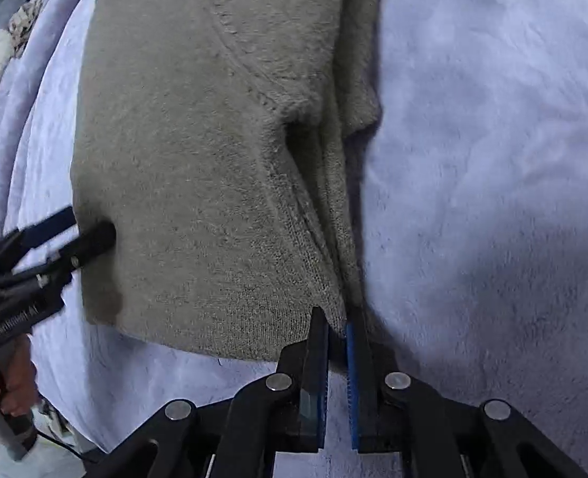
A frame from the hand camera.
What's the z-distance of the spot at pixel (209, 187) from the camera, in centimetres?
Approximately 13.8 centimetres.
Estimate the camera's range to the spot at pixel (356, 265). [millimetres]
Maybe 109 millimetres.
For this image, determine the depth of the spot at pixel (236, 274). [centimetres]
Its depth is about 13.2 centimetres.
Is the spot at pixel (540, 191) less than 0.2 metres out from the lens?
yes
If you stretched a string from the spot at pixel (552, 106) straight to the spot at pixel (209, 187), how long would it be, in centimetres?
Estimated: 13.5 centimetres.
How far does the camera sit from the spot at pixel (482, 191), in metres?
About 0.087 metres from the camera.
